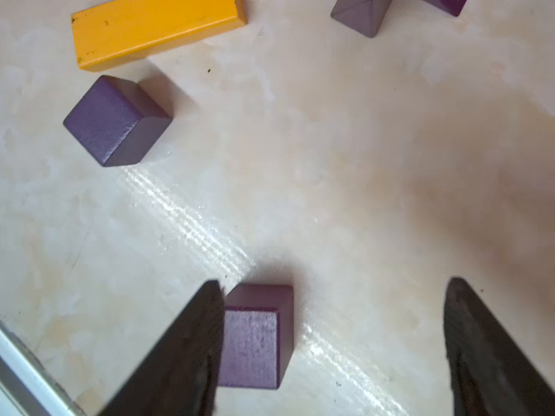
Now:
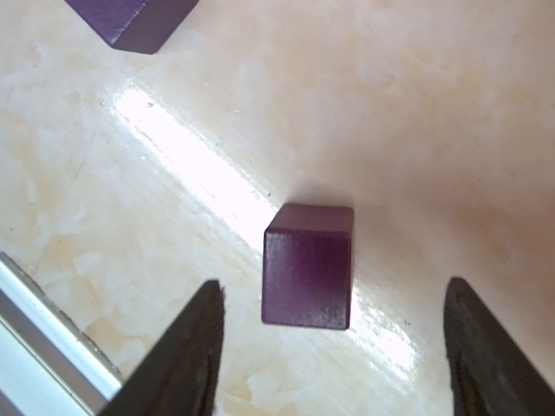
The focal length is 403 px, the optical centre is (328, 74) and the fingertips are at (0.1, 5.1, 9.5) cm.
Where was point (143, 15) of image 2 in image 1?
[127, 139]
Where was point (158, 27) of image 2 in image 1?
[140, 144]
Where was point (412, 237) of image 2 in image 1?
[340, 309]
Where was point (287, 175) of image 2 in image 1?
[240, 259]
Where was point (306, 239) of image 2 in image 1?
[255, 314]
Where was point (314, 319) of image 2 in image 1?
[262, 382]
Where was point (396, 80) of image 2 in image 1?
[324, 179]
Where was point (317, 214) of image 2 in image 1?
[264, 292]
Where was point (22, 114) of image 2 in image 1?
[33, 215]
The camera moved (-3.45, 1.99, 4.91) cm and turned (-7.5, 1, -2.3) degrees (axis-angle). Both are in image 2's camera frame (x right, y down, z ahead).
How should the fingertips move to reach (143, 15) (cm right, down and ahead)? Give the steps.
Same point in image 1: (127, 139)
Lens distortion: small, but non-square pixels can throw off triangulation
Depth by eye ≈ 14.2 cm
Right of the camera ≈ -6.5 cm
Down from the camera ≈ -1.9 cm
Offset = (right, down, depth) − fingertips = (-6.5, -1.9, 14.2) − (0.1, 5.1, 9.5) = (-6.6, -7.0, 4.7) cm
Between the fingers? no
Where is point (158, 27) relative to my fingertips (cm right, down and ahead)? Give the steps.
Same point in image 1: (140, 144)
Lens distortion: small, but non-square pixels can throw off triangulation
Depth by eye ≈ 15.6 cm
Right of the camera = (x − centre x) × depth / focal length = (158 − 328) × 15.6 / 403 = -6.6 cm
Down from the camera = (y − centre y) × depth / focal length = (27 − 74) × 15.6 / 403 = -1.8 cm
Offset = (right, down, depth) − fingertips = (-6.6, -1.8, 15.6) − (0.1, 5.1, 9.5) = (-6.7, -6.9, 6.1) cm
Between the fingers? no
